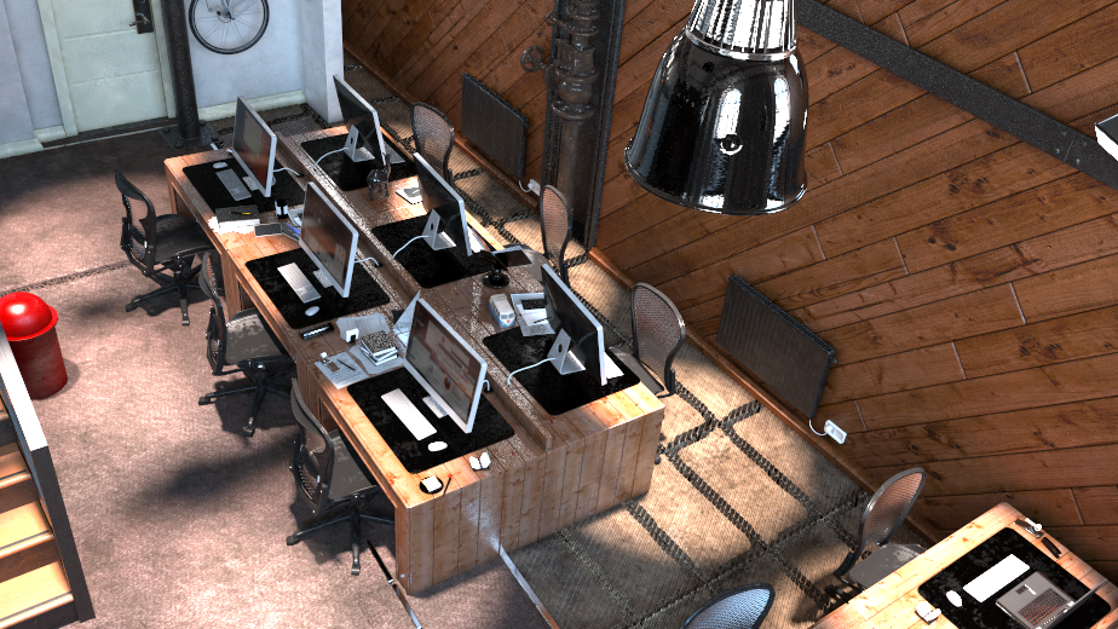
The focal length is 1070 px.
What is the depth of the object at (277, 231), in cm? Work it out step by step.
Opposite edges: (254, 228), (300, 232)
Actual span ~ 32.3 cm
Span in pixels = sqrt((300 - 254)**2 + (232 - 228)**2) = 46 px
Depth = focal length * actual span / span in pixels = 1070 * 32.3 / 46 = 751.3 cm
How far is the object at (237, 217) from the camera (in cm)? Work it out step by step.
Opposite edges: (209, 222), (259, 218)
Actual span ~ 35.6 cm
Span in pixels = sqrt((259 - 209)**2 + (222 - 218)**2) = 50 px
Depth = focal length * actual span / span in pixels = 1070 * 35.6 / 50 = 761.8 cm
